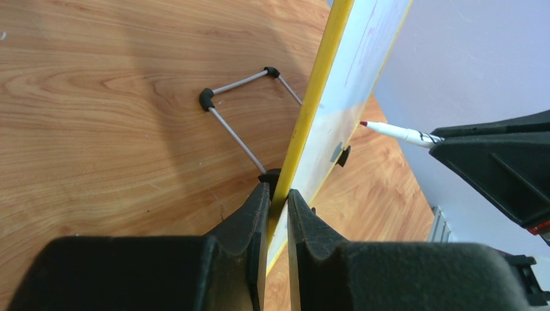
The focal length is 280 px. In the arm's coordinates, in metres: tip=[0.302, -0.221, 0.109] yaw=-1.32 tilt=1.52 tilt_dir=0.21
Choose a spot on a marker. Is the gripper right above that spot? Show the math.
Marker: at (419, 138)
Going straight down, the gripper lands at: (278, 193)
Gap right in the image ~ 0.084 m
Gap up in the image ~ 0.056 m
Image right, in the arm's axes = (cos(yaw), sin(yaw)) = (cos(-1.32), sin(-1.32)) = (0.248, -0.969)
Image up, in the arm's axes = (-sin(yaw), cos(yaw)) = (0.969, 0.248)
Move = gap right * image right + gap up * image up = 0.084 * (0.248, -0.969) + 0.056 * (0.969, 0.248) = (0.075, -0.068) m
New position = tip + move = (0.302, -0.221) + (0.075, -0.068) = (0.377, -0.289) m
Distance to move = sqrt(0.075**2 + (-0.068)**2) = 0.101 m
Lined up (within 0.02 m)? 0.101 >= 0.02, so no
